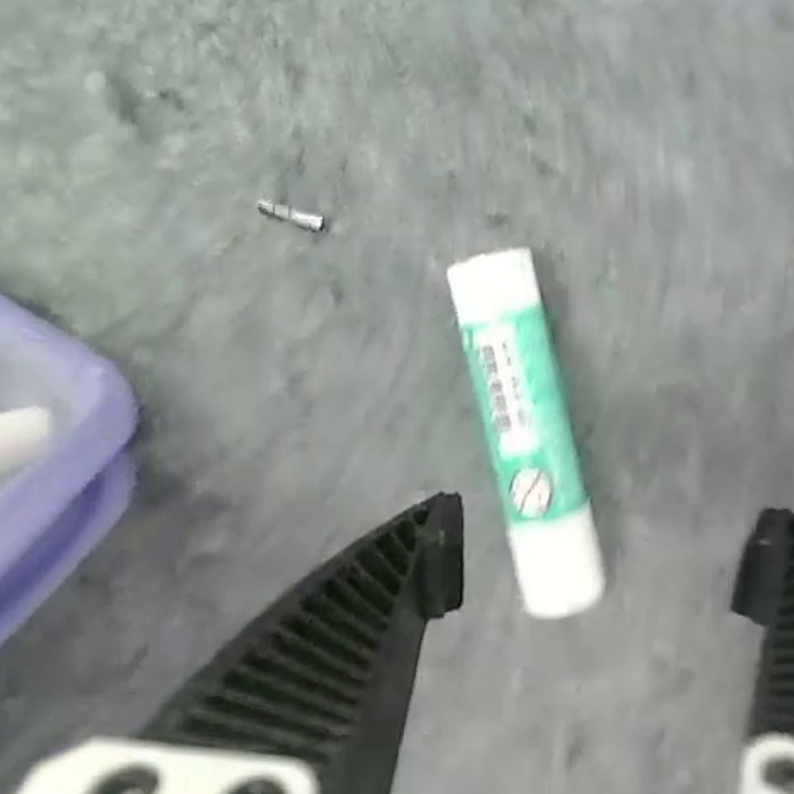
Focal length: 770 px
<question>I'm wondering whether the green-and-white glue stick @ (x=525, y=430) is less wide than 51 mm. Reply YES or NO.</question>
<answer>YES</answer>
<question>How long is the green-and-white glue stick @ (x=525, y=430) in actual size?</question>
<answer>It's about 92 mm long.</answer>
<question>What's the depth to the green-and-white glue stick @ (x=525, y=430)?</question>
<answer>Its depth is about 189 mm.</answer>
